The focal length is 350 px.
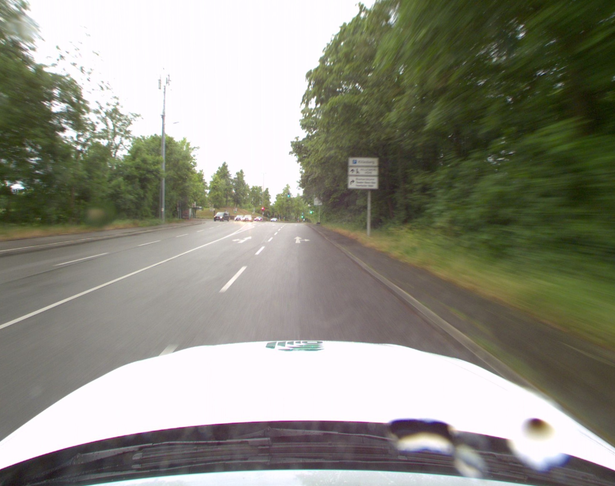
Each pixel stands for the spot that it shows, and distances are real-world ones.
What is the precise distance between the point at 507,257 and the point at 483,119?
10.4 feet

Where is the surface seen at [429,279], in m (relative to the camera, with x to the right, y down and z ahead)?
(2.43, 0.70, 7.26)

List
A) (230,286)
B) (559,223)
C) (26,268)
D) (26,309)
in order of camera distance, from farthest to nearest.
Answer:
1. (26,268)
2. (230,286)
3. (559,223)
4. (26,309)

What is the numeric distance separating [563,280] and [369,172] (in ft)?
43.6

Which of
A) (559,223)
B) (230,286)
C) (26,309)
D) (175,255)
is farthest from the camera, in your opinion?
(175,255)

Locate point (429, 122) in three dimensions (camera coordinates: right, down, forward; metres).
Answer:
(3.27, -3.24, 9.36)

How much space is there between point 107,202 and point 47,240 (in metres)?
15.5

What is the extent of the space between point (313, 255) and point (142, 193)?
26.7m

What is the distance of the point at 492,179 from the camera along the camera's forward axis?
23.0ft

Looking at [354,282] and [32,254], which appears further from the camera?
[32,254]

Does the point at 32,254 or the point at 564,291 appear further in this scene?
the point at 32,254

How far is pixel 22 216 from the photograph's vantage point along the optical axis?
66.0 feet

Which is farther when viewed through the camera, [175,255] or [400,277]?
[175,255]

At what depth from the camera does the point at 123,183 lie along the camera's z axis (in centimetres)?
3086

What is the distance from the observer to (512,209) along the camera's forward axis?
693 centimetres

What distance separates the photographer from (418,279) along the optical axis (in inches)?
288

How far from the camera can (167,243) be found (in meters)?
17.2

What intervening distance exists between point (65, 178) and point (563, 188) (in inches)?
978

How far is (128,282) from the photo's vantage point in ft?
25.1

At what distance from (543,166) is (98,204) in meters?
33.5

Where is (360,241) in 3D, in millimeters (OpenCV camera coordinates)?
(2380, -103, 16456)

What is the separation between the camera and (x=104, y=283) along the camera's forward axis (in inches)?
295

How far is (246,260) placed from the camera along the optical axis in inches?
435
